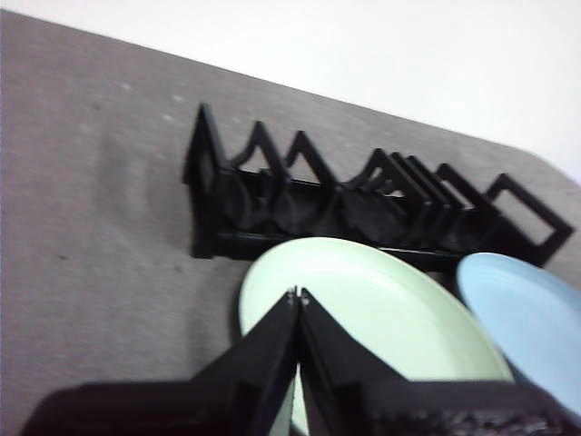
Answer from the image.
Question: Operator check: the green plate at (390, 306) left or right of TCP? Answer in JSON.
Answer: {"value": "right"}

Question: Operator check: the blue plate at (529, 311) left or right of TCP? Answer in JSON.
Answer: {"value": "right"}

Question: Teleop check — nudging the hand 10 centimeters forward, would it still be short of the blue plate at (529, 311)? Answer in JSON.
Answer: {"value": true}

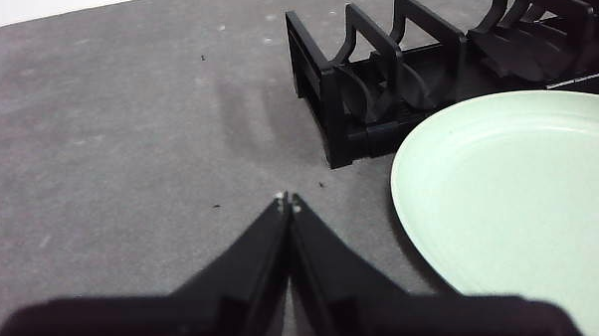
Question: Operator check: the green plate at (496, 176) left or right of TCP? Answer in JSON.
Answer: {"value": "right"}

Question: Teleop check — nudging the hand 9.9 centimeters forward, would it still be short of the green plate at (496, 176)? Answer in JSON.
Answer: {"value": true}

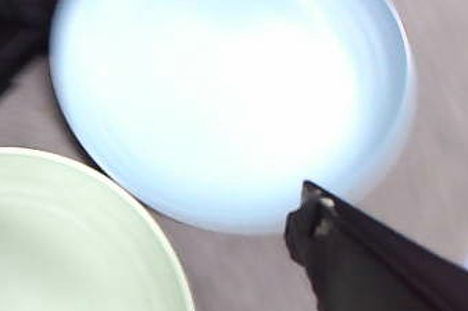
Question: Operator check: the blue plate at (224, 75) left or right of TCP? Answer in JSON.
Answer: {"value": "right"}

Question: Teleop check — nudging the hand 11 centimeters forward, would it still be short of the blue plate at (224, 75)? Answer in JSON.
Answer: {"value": true}

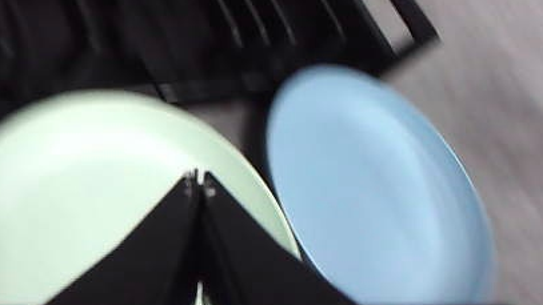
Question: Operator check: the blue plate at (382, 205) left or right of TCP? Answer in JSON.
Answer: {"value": "right"}

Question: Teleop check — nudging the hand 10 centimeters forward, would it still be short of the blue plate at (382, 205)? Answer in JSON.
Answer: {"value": true}

